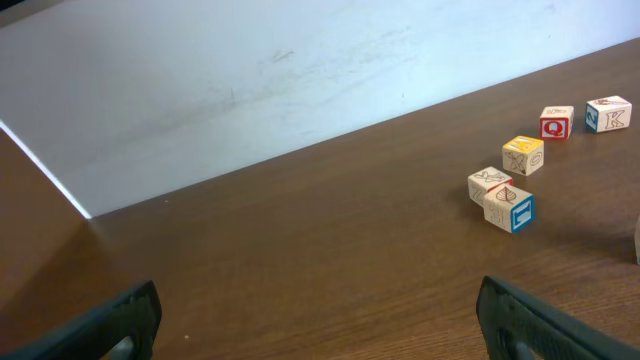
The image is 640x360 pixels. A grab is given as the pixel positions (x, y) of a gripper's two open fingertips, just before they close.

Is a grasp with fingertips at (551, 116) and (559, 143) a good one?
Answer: Yes

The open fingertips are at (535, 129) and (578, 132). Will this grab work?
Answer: Yes

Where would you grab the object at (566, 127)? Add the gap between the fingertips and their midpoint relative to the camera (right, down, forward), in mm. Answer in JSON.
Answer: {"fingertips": [[532, 128], [583, 130]], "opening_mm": 54, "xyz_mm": [294, -65, 402]}

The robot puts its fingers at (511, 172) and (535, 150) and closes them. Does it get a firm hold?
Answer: Yes

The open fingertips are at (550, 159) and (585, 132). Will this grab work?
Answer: No

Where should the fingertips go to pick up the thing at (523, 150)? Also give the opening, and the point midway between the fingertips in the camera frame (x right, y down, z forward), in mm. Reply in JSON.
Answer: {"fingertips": [[493, 155], [561, 164]], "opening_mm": 72, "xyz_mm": [236, -24, 374]}

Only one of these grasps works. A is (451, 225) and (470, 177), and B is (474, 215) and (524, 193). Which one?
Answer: B

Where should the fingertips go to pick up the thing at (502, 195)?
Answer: [[464, 217], [537, 191]]

